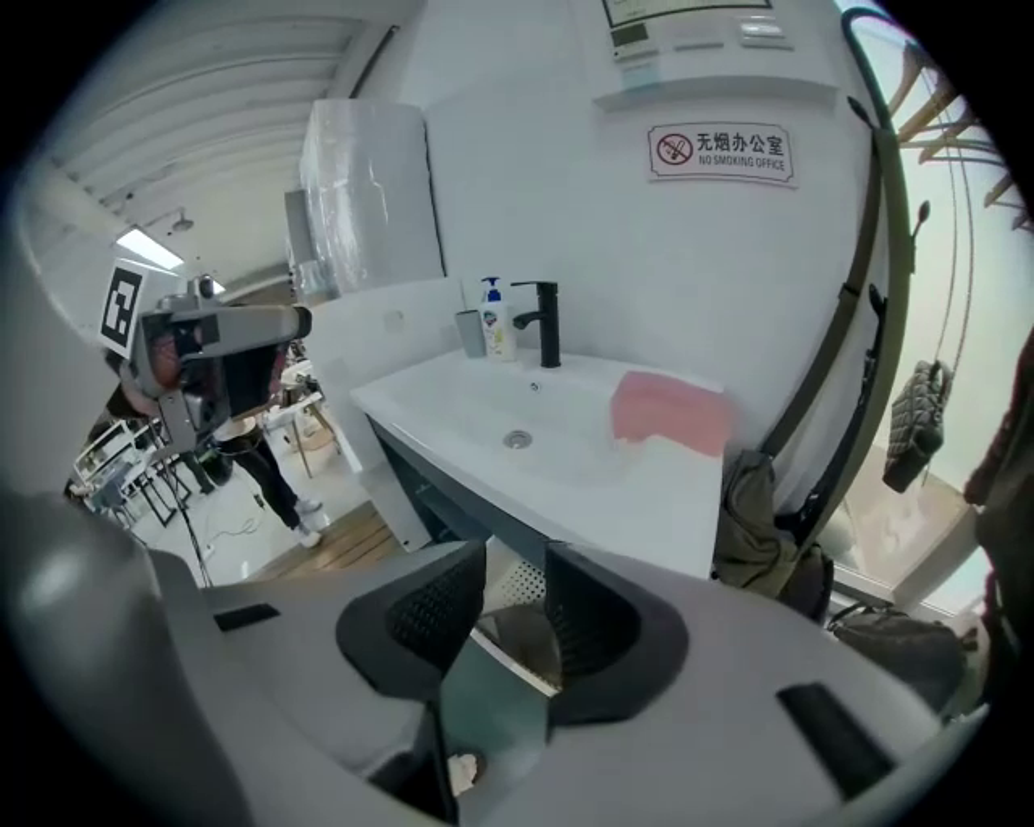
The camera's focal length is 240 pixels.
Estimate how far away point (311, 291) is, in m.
0.61
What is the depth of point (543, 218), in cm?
48.3
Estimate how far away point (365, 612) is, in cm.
4.8
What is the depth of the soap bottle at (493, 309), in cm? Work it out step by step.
Real size ≈ 20.4 cm
Opposite edges: (488, 279), (503, 360)
Apparent size = √((503 - 488)² + (360 - 279)²) = 82 px
Depth = focal length × real size / apparent size = 240 × 20.4 / 82 = 59.7 cm
